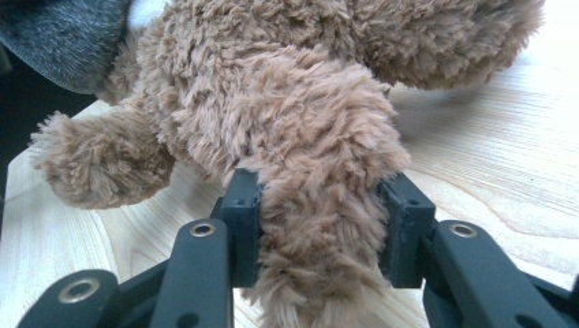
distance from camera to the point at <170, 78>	11 centimetres
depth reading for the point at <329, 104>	8 centimetres
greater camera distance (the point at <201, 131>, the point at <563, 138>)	the point at <563, 138>
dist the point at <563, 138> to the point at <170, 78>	17 centimetres
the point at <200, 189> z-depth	22 centimetres
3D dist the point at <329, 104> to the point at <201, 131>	4 centimetres
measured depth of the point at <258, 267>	8 centimetres
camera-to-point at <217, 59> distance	10 centimetres
